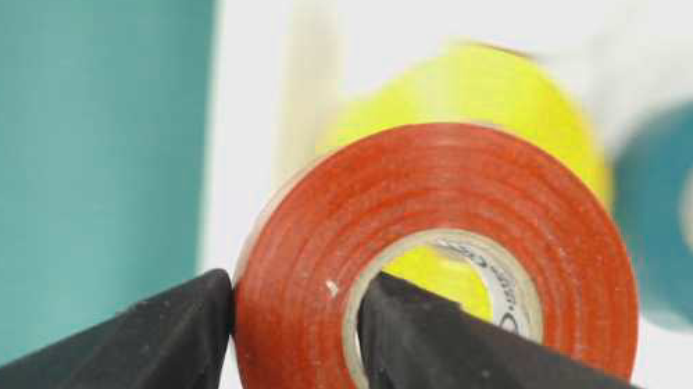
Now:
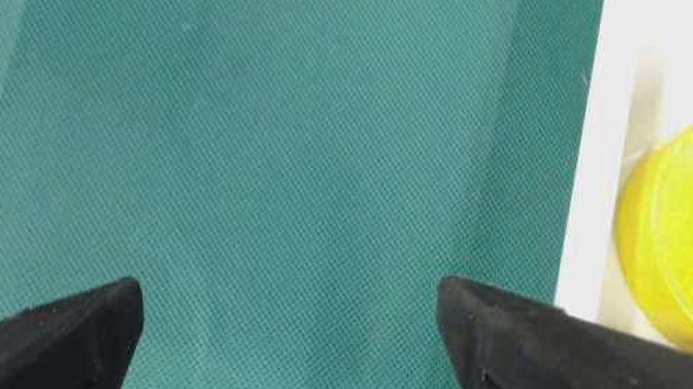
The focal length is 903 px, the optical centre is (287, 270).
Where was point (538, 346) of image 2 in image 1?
on the gripper
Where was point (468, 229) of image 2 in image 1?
[142, 254]
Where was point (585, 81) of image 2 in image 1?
hidden
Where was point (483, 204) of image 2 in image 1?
[155, 221]
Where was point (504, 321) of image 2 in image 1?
on the gripper
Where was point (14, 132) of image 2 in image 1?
out of view
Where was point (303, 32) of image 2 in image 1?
out of view
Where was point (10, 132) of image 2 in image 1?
out of view
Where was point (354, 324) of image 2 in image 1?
out of view
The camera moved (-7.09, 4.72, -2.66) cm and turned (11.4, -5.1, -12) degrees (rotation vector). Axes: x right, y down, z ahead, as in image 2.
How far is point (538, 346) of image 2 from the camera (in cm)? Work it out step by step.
Match in image 1: it moves with the camera, so can't triangulate
Depth ~ 11.0 cm
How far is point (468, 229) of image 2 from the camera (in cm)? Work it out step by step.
Match in image 1: (142, 254)
Lens distortion: small
Without the rotation = (142, 254) rotated by (-11.4, 5.1, 12) degrees = (209, 412)
Shift in x = 209 - 468 = -259 px
Pixels from centre = 209 - 287 = -78 px
Depth = (focal length * move right - pixels from centre * move ahead) / shift = (903 * (-7.09) - (-78) * (-2.66)) / (-259) = (-6402.27 - 207.48) / (-259) = -6609.75 / (-259) = 25.5 cm
